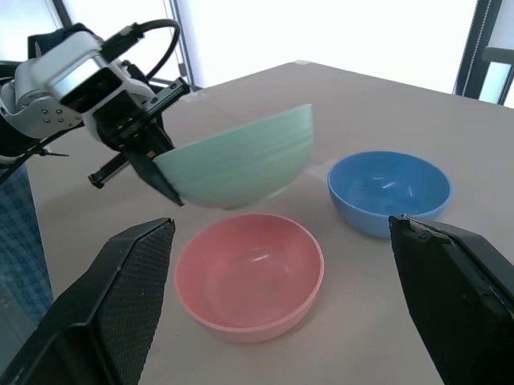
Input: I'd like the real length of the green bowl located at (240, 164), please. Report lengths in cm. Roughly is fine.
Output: about 12 centimetres
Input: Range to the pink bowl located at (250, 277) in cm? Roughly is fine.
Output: about 31 centimetres
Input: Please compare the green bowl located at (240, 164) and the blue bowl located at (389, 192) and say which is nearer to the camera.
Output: the green bowl
